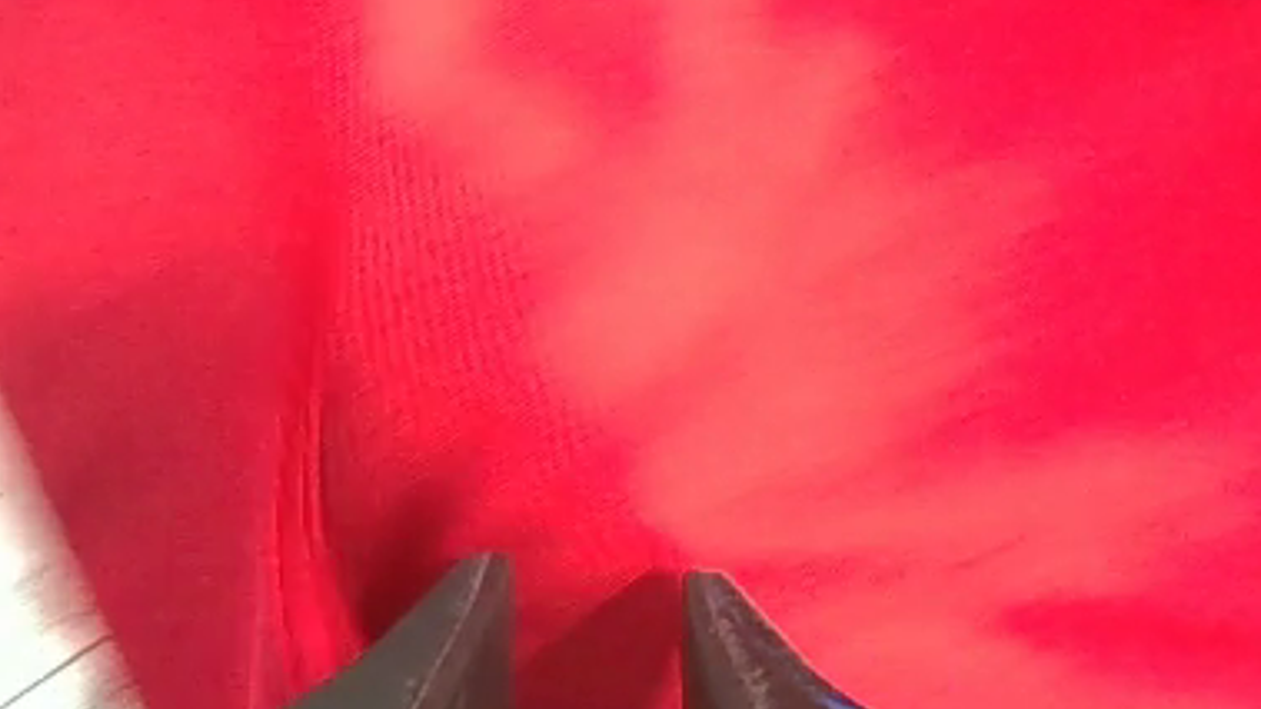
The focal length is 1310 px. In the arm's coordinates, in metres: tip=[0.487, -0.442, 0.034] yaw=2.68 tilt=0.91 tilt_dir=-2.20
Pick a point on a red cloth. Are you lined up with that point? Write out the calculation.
Red cloth: at (986, 141)
Spot straight below the gripper: (581, 590)
Error right in the picture ≈ 0.050 m
Error up in the picture ≈ 0.056 m
Picture right, in the arm's axes = (cos(yaw), sin(yaw)) = (cos(2.68), sin(2.68)) = (-0.895, 0.445)
Picture up, in the arm's axes = (-sin(yaw), cos(yaw)) = (-0.445, -0.895)
Move = error right · picture right + error up · picture up = 0.050 · (-0.895, 0.445) + 0.056 · (-0.445, -0.895) = (-0.070, -0.028) m
New position = tip + move = (0.487, -0.442) + (-0.070, -0.028) = (0.417, -0.470) m
Distance to move = √((-0.070)² + (-0.028)²) = 0.075 m
Lined up (within 0.02 m)? 0.075 ≥ 0.02, so no
